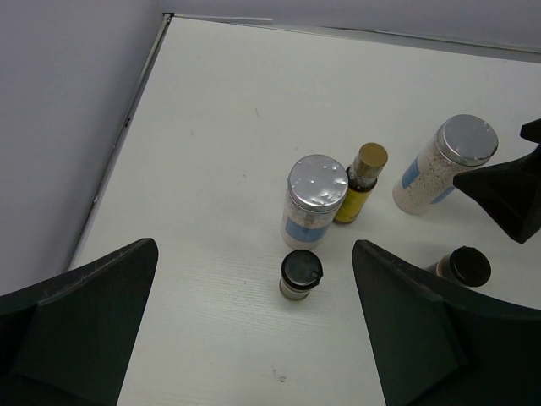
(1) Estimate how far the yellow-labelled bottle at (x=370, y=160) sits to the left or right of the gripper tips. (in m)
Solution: About 0.104 meters to the right, I think.
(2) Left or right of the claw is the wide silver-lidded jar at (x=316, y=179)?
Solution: The answer is right.
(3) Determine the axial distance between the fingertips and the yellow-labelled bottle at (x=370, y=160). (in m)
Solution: I'd say 0.155 meters.
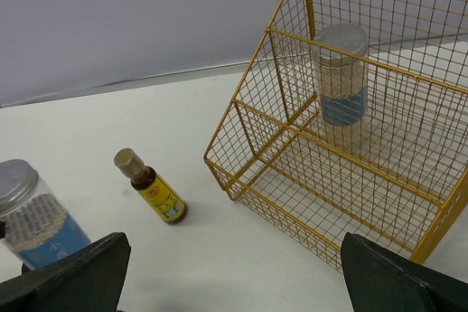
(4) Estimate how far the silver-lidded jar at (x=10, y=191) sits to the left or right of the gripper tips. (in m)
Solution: About 0.179 meters to the left, I think.
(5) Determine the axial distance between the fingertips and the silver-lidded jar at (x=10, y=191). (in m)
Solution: I'd say 0.101 meters.
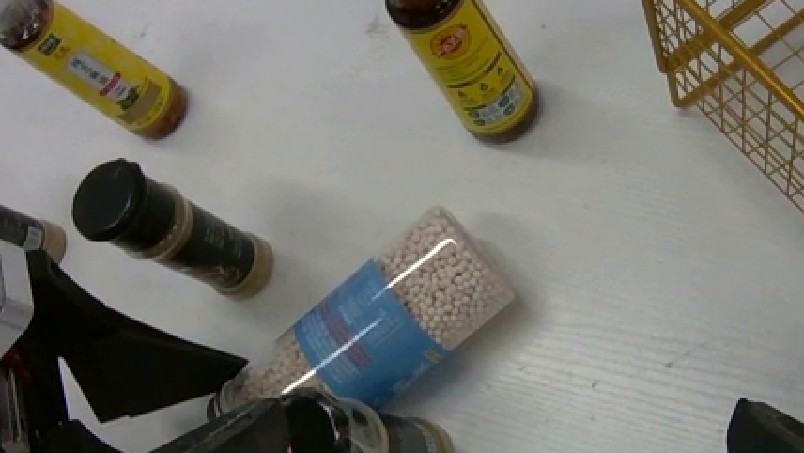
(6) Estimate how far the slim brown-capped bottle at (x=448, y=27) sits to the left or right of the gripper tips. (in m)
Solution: About 0.025 meters to the left, I think.
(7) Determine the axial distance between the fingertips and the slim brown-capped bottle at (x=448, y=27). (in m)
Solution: I'd say 0.212 meters.
